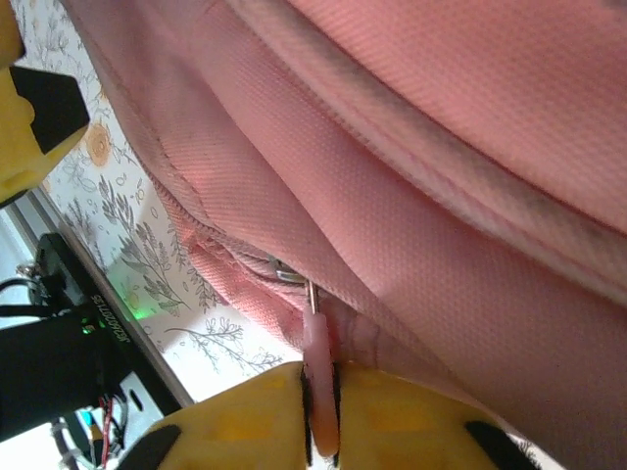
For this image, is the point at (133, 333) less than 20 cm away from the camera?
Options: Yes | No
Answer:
No
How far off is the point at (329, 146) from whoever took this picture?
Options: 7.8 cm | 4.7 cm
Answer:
7.8 cm
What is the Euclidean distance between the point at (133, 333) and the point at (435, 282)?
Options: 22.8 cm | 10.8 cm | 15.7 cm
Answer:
22.8 cm
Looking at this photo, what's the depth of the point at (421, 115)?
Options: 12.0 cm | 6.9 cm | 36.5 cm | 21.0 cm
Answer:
6.9 cm
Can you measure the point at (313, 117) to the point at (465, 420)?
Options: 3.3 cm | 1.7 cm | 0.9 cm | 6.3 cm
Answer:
6.3 cm
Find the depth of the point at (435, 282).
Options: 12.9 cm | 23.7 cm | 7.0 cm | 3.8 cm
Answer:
7.0 cm
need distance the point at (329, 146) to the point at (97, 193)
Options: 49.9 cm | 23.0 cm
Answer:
23.0 cm
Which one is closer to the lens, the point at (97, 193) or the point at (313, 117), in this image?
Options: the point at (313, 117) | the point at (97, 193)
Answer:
the point at (313, 117)
